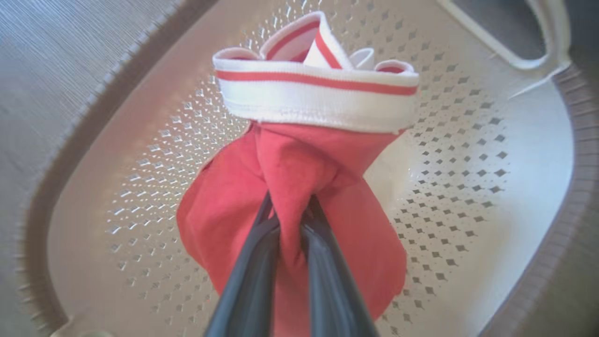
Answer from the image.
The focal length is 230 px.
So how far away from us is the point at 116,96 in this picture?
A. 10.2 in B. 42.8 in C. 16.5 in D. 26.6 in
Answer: A. 10.2 in
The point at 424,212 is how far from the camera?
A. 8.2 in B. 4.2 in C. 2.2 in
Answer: A. 8.2 in
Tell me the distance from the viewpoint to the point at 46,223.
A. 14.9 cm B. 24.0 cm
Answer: B. 24.0 cm
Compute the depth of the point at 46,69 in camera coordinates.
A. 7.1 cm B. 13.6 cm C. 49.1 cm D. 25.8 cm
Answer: D. 25.8 cm
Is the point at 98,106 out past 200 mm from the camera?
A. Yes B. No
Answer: A. Yes
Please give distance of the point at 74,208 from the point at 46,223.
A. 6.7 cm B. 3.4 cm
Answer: B. 3.4 cm
